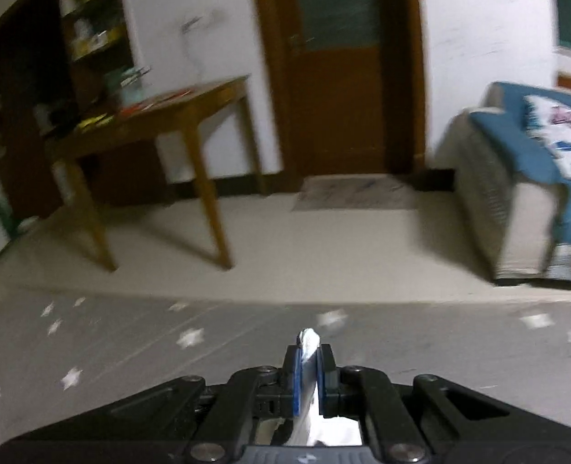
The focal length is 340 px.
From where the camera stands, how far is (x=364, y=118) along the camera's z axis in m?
1.986

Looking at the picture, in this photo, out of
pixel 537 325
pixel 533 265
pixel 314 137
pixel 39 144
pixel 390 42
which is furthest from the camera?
pixel 39 144

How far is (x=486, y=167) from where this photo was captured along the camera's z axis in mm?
1194

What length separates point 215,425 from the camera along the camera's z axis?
0.201 feet

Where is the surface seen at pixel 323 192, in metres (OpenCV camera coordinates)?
(0.227, -0.246, 2.053)

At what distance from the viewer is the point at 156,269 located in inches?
66.07

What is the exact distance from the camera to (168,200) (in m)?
2.336

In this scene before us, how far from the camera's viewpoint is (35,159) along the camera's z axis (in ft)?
8.618

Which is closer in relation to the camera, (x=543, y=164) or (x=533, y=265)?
(x=543, y=164)

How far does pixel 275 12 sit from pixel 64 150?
1311mm

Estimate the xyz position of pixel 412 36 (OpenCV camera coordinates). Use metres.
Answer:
(0.628, -1.039, 1.455)

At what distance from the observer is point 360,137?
80.69 inches

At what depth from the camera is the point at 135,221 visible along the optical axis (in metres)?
2.231

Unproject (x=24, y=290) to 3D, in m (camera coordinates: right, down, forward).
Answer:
(-0.452, 0.081, 0.447)

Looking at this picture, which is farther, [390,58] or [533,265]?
[390,58]

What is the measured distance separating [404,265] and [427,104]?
36.32 inches

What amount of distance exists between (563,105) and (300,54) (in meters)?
1.524

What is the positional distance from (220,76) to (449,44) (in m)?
1.293

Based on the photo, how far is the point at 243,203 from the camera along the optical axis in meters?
2.125

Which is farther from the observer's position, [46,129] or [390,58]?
[46,129]

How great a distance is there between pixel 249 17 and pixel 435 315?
1.883 meters

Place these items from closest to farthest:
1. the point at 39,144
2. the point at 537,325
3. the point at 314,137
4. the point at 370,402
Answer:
the point at 370,402 → the point at 537,325 → the point at 314,137 → the point at 39,144

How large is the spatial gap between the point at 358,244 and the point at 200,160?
2.621 feet
